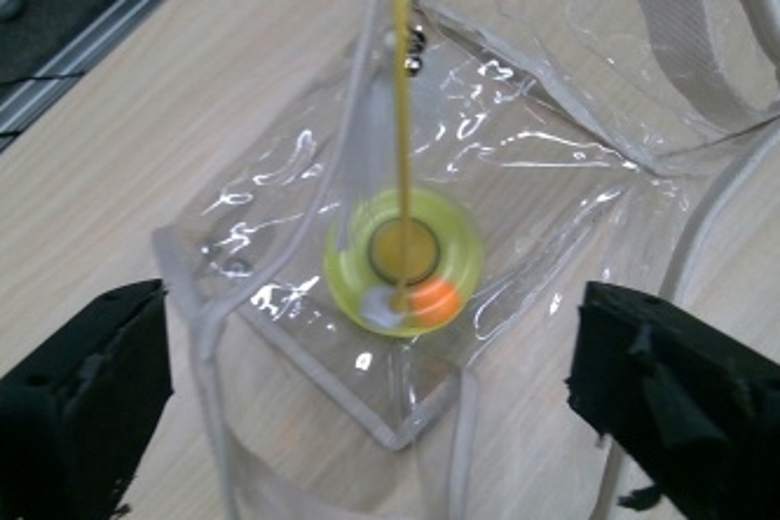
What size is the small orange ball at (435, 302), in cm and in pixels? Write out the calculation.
True span ≈ 2.6 cm
Edge pixels: (414, 313), (458, 291)
Apparent span = sqrt((458 - 414)^2 + (313 - 291)^2) = 49 px
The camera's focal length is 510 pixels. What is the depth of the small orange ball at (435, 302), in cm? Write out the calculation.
Depth = focal length * true span / apparent span = 510 * 2.6 / 49 = 27.1 cm
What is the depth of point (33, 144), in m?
0.368
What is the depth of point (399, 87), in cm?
35.0
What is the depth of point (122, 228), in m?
0.349
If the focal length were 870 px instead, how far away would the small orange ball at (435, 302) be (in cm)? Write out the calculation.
Depth = focal length * true span / apparent span = 870 * 2.6 / 49 = 46.2 cm
